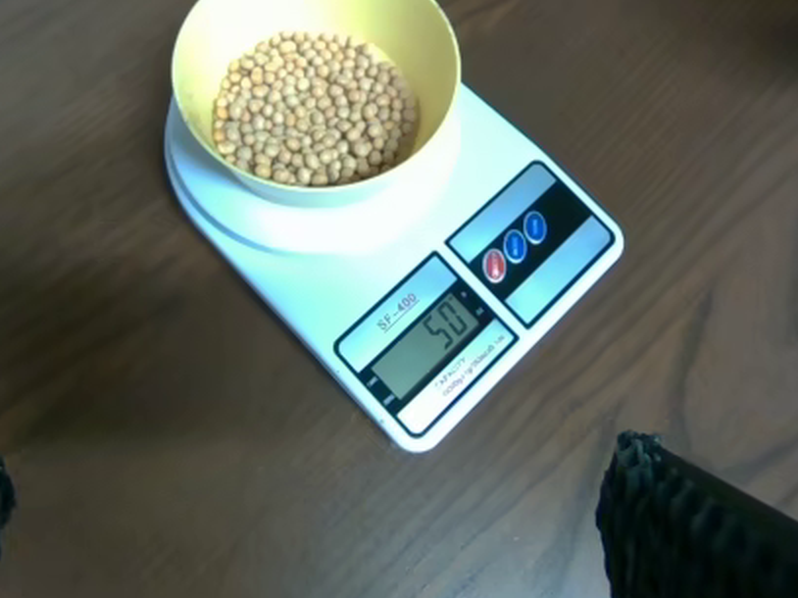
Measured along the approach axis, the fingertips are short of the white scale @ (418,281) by 187 mm.
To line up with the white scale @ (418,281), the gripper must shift right.
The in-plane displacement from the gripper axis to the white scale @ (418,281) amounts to 51 mm to the right and 67 mm down.
